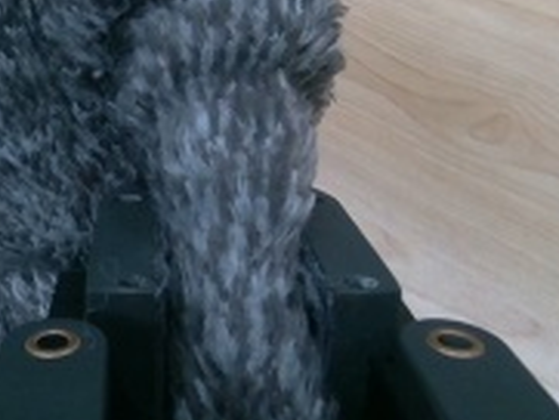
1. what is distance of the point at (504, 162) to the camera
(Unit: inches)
~9.8 inches
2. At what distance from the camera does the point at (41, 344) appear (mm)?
~69 millimetres
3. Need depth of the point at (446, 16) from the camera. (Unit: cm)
~28.0 centimetres
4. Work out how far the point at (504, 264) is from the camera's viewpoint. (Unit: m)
~0.233 metres
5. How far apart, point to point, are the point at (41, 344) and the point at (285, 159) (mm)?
~38 millimetres
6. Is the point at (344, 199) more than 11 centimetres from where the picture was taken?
yep
